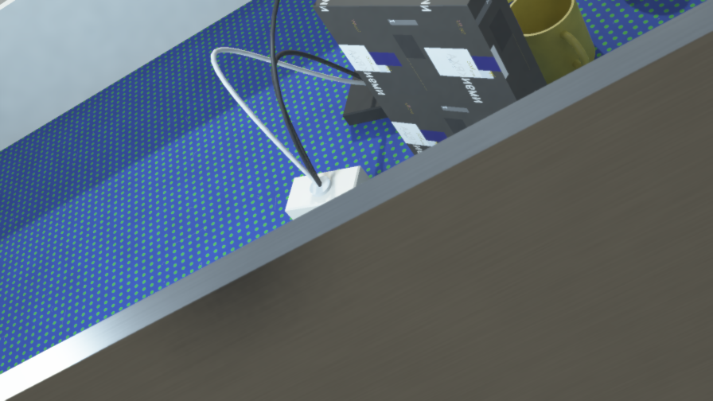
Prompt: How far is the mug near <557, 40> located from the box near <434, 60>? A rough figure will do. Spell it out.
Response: Twenty-two centimetres.

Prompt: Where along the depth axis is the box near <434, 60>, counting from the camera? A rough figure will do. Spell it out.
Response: Eighty-eight centimetres.

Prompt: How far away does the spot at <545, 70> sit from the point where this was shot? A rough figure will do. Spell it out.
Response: One hundred seven centimetres.

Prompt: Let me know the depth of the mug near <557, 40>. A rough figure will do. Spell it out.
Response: One hundred three centimetres.

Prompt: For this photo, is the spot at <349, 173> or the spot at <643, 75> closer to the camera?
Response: The spot at <643, 75>.

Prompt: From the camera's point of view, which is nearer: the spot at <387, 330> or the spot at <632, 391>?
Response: The spot at <387, 330>.

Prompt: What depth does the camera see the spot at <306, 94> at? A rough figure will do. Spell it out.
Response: One hundred thirty-three centimetres.

